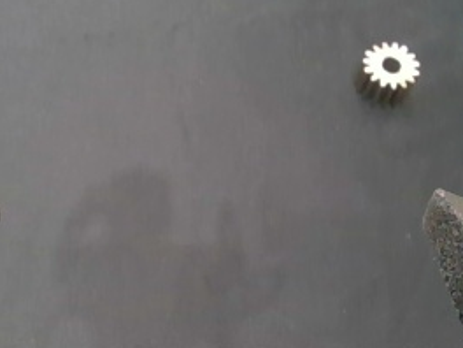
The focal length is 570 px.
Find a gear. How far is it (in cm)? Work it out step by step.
Location: (388, 72)
Edge pixels: (380, 100), (397, 45)
Size in the image = √((397 − 380)² + (100 − 45)²) = 58 px
True size ≈ 4.5 cm
Distance = focal length × true size / size in the image = 570 × 4.5 / 58 = 44.2 cm
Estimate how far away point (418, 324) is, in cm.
38.9
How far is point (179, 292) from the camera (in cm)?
39.8
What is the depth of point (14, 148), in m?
0.437
